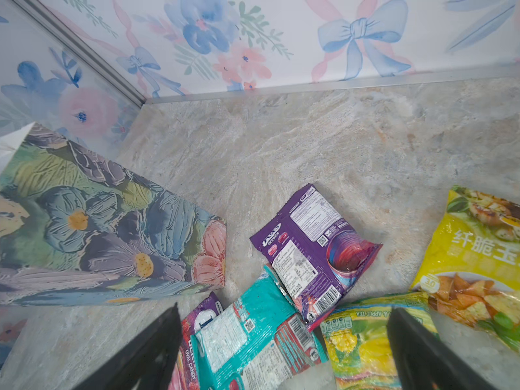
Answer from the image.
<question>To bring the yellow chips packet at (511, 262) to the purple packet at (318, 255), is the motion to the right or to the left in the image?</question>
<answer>left</answer>
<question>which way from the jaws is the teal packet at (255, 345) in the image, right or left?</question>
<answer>left</answer>
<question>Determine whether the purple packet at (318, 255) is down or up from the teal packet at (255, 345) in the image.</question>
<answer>up</answer>
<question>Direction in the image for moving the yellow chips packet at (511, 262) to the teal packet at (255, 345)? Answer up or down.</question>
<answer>down</answer>
